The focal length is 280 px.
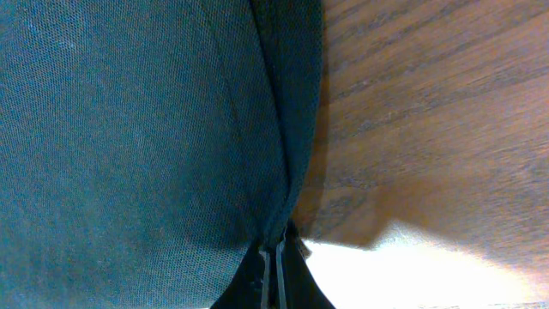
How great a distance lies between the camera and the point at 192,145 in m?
0.098

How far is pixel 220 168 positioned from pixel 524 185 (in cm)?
9.1

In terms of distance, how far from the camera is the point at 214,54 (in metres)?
0.088

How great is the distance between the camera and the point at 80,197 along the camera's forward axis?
0.385ft

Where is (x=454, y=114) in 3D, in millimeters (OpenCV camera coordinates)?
(51, -11, 78)

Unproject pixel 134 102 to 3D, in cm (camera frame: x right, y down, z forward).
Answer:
(-5.0, -1.8, 10.0)

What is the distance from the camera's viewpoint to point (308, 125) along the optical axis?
0.087m

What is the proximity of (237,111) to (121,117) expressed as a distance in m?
0.046

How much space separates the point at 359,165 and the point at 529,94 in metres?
0.047

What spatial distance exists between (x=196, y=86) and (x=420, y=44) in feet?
0.223

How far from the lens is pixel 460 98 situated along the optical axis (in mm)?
76

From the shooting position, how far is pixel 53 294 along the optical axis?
0.135 meters

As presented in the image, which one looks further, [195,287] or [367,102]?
[195,287]

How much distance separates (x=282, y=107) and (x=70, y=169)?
0.094 meters

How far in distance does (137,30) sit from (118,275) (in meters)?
0.101

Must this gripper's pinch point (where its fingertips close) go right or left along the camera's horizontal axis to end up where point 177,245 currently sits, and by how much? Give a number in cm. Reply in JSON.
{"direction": "left", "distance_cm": 3.6}

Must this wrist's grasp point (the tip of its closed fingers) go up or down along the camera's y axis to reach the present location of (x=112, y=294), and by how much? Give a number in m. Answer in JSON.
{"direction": "down", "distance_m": 0.029}

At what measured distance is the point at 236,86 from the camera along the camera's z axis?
0.089m

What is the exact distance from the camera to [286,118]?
3.49 inches

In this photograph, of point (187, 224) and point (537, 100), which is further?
point (187, 224)

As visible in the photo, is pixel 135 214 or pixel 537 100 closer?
pixel 537 100

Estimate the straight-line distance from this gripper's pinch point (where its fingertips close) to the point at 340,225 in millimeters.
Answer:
26

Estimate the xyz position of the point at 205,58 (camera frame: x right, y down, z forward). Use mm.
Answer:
(-21, -30, 89)

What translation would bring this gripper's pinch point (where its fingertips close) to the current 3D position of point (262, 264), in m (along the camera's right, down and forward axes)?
(-0.003, -0.004, -0.017)

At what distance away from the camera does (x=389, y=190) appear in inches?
3.49
